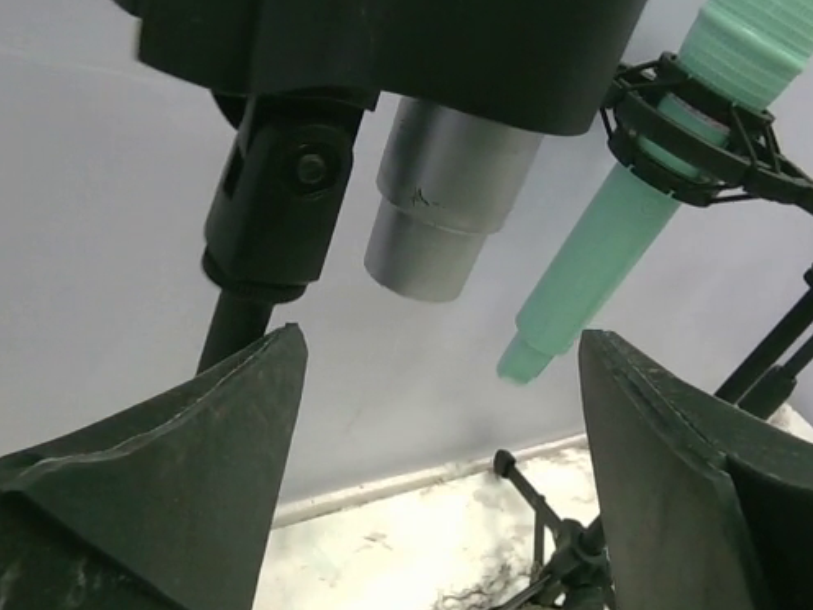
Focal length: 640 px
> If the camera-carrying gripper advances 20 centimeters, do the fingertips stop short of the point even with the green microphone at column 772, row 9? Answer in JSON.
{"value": false}
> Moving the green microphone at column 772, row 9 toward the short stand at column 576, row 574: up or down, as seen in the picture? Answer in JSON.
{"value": "down"}
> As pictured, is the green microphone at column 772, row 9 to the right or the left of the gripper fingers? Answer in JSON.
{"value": "right"}
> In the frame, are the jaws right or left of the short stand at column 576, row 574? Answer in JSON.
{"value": "left"}
